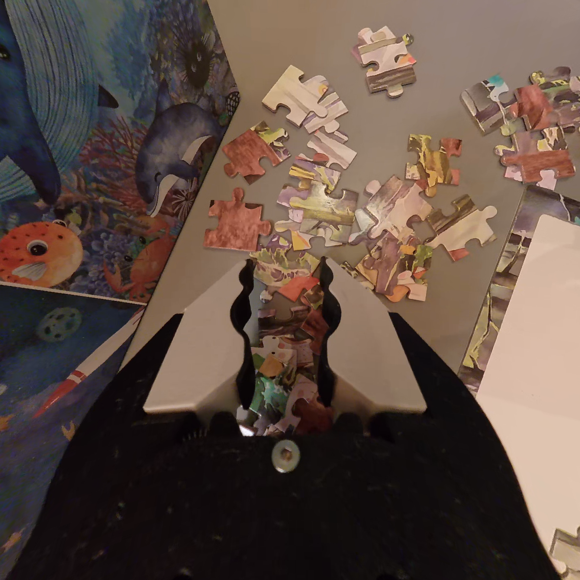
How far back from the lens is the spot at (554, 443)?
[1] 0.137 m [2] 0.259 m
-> 1
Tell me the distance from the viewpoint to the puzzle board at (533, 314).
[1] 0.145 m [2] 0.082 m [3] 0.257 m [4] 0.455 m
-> 1
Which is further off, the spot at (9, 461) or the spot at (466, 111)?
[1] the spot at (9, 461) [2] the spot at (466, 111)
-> 2
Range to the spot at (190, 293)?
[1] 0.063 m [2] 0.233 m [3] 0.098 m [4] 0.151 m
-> 4
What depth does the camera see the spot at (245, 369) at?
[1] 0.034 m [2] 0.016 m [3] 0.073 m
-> 3
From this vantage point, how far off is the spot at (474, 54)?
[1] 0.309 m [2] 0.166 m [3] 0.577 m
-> 2
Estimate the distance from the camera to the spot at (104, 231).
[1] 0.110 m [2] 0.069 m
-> 1
